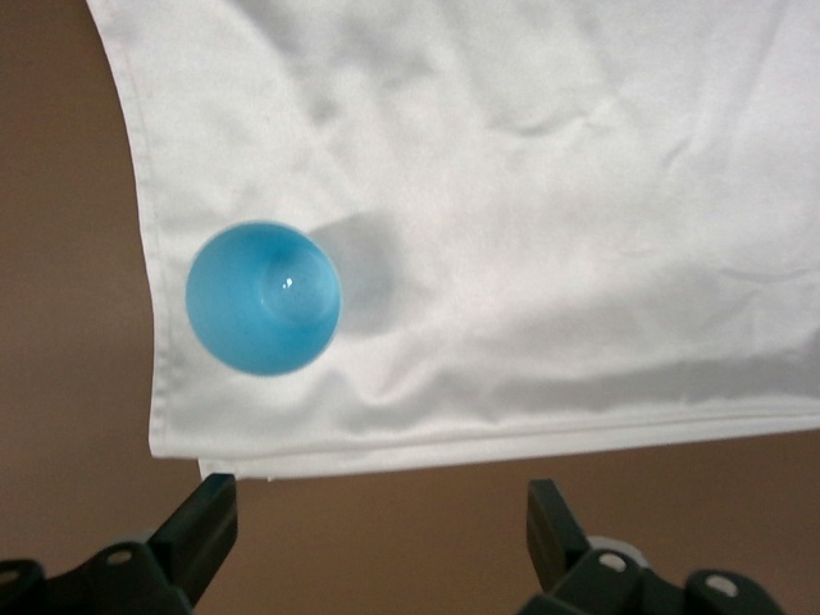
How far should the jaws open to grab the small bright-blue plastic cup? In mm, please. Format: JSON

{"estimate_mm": 74}

